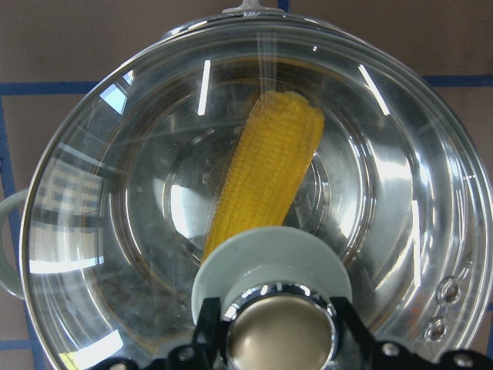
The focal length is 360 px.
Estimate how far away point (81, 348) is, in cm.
19.3
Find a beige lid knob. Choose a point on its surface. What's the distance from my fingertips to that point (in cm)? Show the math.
Where the fingertips would meet: pixel (275, 316), depth ~ 16.0 cm
Beige lid knob: pixel (281, 334), depth ~ 12.6 cm
Ahead = object depth - fingertip depth = 12.6 - 16.0 = -3.4 cm
Right of the fingertips ~ 0.0 cm
Down from the fingertips ~ -0.6 cm
Distance = sqrt(ahead**2 + right**2 + down**2) = sqrt((-3.4)**2 + 0.0**2 + (-0.6)**2) = 3.5 cm
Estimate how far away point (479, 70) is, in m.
0.325
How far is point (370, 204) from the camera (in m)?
0.276
